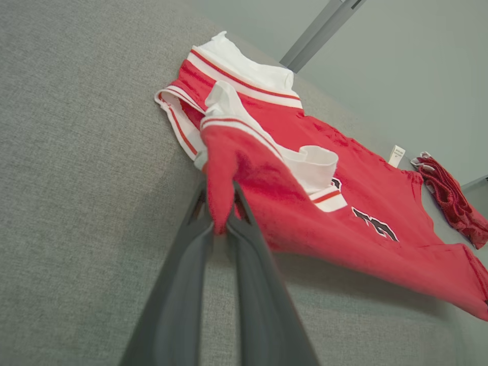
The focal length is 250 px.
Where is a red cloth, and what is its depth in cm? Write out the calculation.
Location: (466, 220)
Endpoints: (441, 208), (461, 193)
Span in pixels = sqrt((461 - 441)^2 + (208 - 193)^2) = 25 px
Actual span ≈ 4.2 cm
Distance from the camera = focal length * actual span / span in pixels = 250 * 4.2 / 25 = 42.0 cm
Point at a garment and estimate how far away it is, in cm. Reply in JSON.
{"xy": [361, 189], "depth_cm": 30.0}
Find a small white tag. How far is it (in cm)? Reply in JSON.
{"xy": [394, 155], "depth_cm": 45.3}
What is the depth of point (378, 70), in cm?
72.9
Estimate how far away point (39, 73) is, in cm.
17.4
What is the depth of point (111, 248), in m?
0.15
